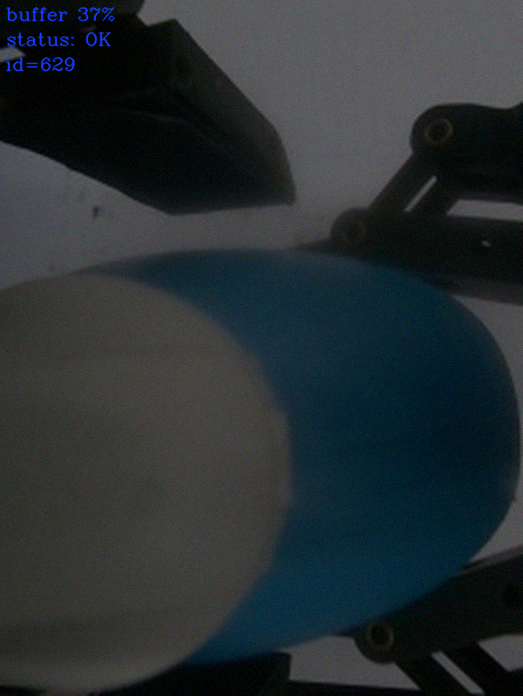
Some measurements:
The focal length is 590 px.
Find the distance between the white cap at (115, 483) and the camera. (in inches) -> 1.8 in
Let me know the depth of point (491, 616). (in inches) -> 3.0 in
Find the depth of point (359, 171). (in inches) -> 13.9 in
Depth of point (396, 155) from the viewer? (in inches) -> 13.9 in
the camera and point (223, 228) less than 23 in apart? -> yep
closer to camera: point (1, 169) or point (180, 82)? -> point (180, 82)
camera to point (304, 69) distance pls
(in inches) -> 14.4 in
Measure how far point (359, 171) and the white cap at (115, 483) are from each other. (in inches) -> 13.2 in
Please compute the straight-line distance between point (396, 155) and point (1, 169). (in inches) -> 9.5 in
